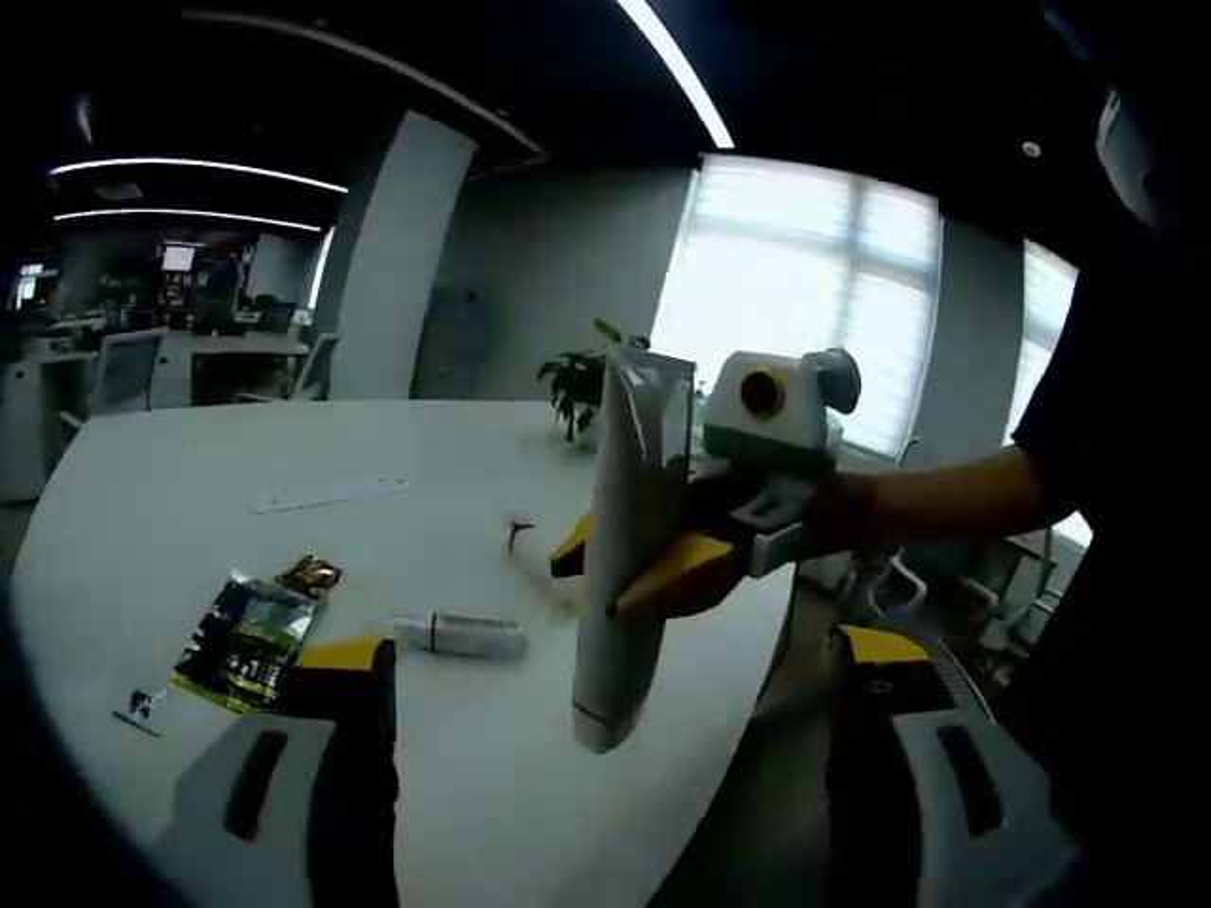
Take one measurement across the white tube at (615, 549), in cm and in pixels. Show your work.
Physical size ≈ 2.8 cm
Opposite edges: (586, 546), (663, 556)
Apparent size = √((663 − 586)² + (556 − 546)²) = 78 px
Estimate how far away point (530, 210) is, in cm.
314.2
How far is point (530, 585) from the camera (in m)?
0.442
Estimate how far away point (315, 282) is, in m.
4.093
